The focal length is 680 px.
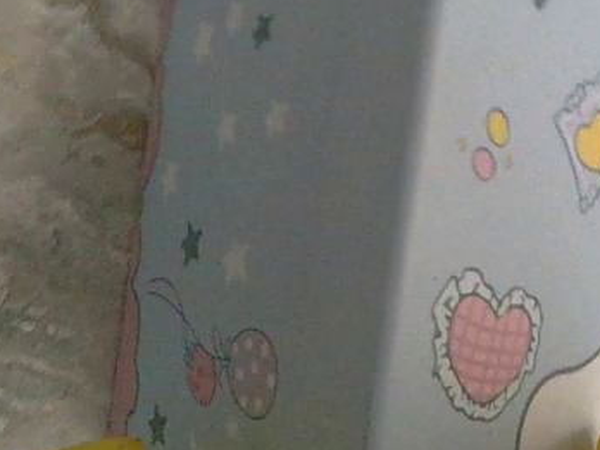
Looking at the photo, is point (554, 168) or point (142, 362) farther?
point (142, 362)

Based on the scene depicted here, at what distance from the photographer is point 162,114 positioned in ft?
0.387

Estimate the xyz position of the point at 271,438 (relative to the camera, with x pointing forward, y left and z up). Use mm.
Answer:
(82, 3, -26)

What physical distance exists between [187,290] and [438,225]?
1.90 inches

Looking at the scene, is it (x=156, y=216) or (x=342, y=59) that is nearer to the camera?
(x=342, y=59)

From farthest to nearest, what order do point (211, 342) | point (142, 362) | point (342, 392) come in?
point (142, 362) > point (211, 342) > point (342, 392)

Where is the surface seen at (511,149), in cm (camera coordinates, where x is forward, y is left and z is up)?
(7.3, -2.3, 0.8)

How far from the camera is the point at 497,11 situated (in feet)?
0.228

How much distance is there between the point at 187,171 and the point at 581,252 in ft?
0.196

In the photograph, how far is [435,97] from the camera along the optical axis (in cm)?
6.7

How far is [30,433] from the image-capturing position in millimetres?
121

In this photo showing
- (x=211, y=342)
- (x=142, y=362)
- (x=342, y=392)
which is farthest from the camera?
(x=142, y=362)

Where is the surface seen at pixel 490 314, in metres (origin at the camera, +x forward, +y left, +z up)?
(0.074, -0.021, -0.010)

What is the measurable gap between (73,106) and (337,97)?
2.35 inches

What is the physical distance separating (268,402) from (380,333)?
22 millimetres

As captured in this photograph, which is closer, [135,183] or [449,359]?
[449,359]

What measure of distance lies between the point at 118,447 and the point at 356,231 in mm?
43

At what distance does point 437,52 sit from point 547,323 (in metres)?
0.036

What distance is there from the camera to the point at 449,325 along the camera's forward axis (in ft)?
0.233

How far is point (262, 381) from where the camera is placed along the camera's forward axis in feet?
0.278

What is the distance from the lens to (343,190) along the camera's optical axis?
0.244 feet

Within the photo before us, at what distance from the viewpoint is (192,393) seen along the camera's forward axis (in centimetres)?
10.0

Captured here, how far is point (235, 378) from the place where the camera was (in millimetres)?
91
